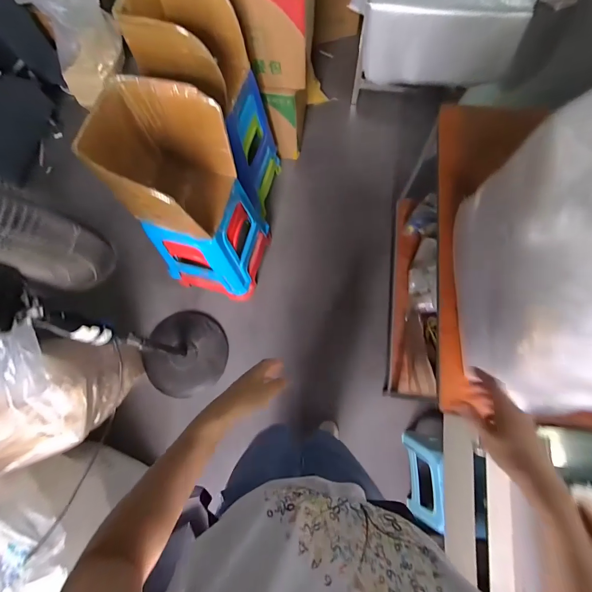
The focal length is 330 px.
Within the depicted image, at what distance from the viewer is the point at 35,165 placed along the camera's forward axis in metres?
1.724

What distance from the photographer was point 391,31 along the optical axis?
148.0 cm

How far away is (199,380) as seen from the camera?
4.838ft

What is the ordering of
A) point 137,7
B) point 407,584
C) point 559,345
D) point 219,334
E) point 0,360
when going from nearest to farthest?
1. point 407,584
2. point 559,345
3. point 0,360
4. point 137,7
5. point 219,334

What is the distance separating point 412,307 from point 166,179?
103.4 centimetres

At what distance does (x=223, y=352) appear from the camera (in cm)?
150.0

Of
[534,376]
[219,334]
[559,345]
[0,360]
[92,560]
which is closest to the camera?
[92,560]

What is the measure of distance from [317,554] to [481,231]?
0.653 m

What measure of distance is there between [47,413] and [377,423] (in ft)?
4.731

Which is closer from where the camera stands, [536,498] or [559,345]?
[536,498]

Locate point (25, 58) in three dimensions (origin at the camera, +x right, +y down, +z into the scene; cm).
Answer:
(-145.6, -127.5, 176.2)

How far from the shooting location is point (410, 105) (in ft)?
5.811

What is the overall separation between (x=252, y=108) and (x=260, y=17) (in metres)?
0.307

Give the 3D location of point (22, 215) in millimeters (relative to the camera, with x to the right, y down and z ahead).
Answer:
(-400, -118, 480)

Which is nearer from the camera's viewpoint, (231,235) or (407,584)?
(407,584)

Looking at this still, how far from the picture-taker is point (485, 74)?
150.0 cm

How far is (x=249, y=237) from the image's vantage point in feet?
4.491

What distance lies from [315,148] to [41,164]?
5.067ft

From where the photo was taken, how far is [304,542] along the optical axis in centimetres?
25.5

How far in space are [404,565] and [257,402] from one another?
10.50 inches

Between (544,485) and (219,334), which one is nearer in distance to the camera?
(544,485)

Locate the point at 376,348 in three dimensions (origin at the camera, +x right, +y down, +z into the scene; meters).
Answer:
(0.447, 0.293, 1.813)

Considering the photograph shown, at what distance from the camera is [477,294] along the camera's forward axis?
0.671 meters
